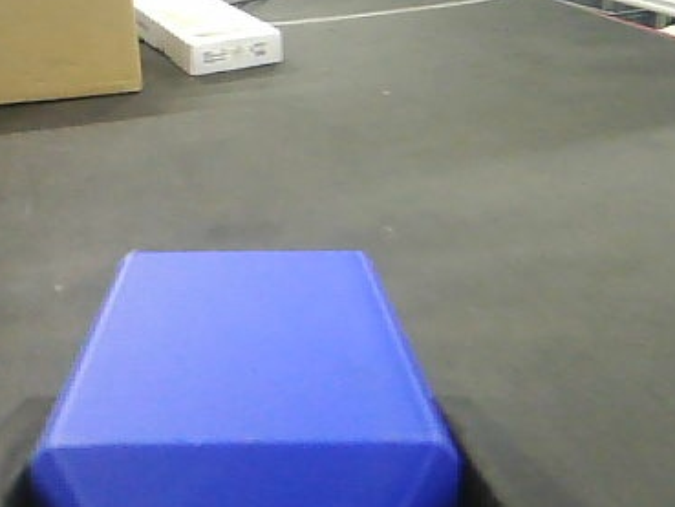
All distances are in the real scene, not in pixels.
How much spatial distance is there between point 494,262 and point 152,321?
0.599 meters

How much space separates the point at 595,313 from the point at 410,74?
64.3 centimetres

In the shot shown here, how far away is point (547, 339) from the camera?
23.69 inches

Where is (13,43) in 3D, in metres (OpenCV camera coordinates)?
(-0.401, -0.262, 1.091)

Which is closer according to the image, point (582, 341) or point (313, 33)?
point (582, 341)

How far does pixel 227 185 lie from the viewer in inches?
33.78

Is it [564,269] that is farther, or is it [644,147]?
[644,147]

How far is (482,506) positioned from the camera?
0.096m

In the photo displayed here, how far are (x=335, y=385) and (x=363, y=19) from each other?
148.9 centimetres

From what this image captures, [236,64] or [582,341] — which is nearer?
[582,341]

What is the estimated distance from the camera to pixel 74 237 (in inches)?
29.84

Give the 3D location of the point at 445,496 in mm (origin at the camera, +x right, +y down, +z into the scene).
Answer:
(11, 26, 98)

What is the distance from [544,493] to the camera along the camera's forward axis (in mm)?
97

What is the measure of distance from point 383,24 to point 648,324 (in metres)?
0.971

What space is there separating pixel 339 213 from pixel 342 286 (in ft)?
2.155

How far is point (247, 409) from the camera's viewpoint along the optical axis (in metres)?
0.099

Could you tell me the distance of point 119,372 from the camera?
10.6 cm

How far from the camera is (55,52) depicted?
3.645ft

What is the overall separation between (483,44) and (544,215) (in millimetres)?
621

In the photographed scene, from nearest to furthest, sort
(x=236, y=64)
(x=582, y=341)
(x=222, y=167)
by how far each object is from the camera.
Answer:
(x=582, y=341) → (x=222, y=167) → (x=236, y=64)

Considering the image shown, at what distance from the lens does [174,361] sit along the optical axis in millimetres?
109

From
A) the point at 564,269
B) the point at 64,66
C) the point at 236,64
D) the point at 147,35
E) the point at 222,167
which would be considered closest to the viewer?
the point at 564,269

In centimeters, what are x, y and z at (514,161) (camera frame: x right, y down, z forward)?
(17.2, -8.9, 89.8)
